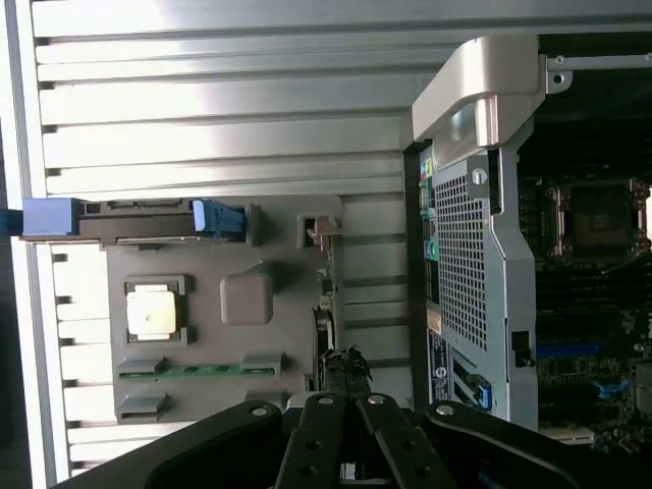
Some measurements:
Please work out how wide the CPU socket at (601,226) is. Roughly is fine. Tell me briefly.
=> The CPU socket at (601,226): about 83 mm.
